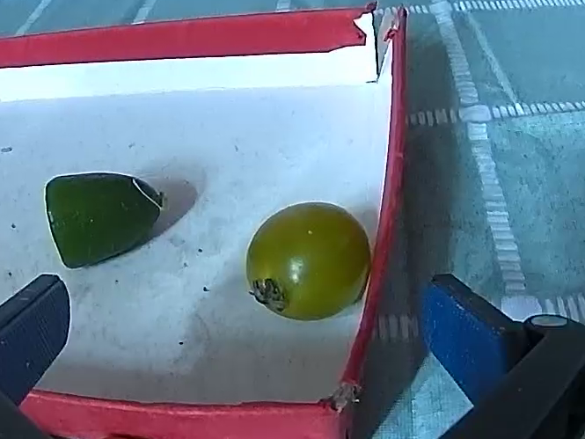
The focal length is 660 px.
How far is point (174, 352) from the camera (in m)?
0.19
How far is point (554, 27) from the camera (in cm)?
30.7
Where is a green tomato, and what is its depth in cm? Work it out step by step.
Position in the image: (309, 258)
Endpoints: (307, 202), (307, 319)
Span in the image = 319 - 202 = 117 px
Actual span ≈ 3.3 cm
Depth = focal length * actual span / span in the image = 660 * 3.3 / 117 = 18.6 cm
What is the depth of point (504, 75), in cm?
27.9
